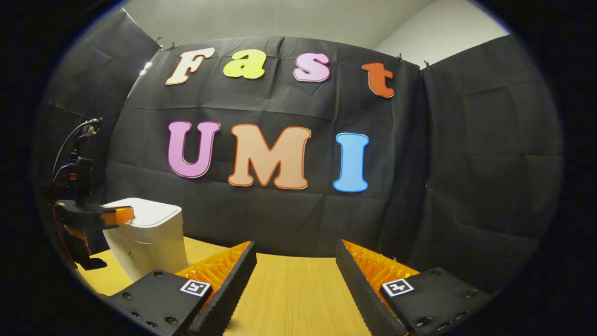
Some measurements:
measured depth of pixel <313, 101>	0.810 metres
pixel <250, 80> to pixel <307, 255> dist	1.010 metres
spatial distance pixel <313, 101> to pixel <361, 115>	0.244 metres
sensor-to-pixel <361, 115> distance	0.825 metres
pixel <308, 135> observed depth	0.789 metres
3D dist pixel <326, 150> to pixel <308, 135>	0.107 metres
